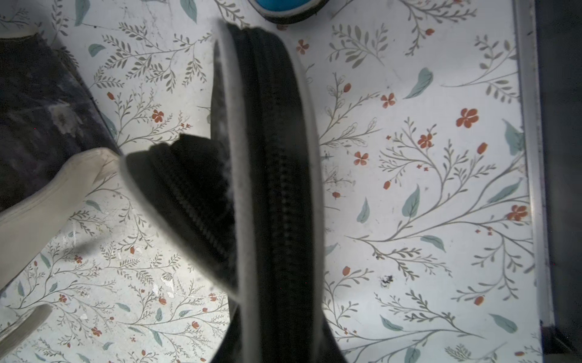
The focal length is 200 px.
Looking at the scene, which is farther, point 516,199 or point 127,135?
point 127,135

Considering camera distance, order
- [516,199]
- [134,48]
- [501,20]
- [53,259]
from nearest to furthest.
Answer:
1. [501,20]
2. [516,199]
3. [134,48]
4. [53,259]

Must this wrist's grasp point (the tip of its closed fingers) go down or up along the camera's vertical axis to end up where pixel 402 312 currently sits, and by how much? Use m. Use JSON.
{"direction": "down", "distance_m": 0.087}

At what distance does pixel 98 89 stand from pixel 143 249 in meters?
0.191

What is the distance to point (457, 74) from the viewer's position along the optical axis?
169 mm

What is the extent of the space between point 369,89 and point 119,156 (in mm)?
288

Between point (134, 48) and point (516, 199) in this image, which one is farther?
point (134, 48)

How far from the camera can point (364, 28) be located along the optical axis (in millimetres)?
173

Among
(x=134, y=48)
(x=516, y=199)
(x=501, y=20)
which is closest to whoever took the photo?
(x=501, y=20)

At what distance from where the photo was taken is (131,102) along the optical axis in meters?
0.228

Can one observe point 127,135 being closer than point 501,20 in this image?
No

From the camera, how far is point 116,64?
22.2 cm

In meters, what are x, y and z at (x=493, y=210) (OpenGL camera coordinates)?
(0.193, -0.027, -0.187)

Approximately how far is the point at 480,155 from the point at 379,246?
117mm

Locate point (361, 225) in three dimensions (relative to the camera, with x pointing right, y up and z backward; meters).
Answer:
(0.081, -0.045, -0.212)

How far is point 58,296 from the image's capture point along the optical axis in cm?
32.8

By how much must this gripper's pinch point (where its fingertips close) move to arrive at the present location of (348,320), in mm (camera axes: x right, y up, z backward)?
(76, -105, -145)

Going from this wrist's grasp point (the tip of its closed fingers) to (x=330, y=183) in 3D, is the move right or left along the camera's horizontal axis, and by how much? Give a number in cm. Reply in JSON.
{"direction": "right", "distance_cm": 4.8}

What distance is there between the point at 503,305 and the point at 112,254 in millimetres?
469

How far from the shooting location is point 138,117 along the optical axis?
23.1 cm

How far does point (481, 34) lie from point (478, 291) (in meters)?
0.221

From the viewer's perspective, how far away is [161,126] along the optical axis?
0.750ft

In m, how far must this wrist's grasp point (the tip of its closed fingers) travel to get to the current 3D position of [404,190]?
0.160

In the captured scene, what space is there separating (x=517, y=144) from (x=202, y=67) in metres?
0.292

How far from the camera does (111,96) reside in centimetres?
23.1

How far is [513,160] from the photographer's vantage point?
0.176 meters

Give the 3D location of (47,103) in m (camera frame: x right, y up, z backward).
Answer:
(-0.241, 0.072, -0.208)
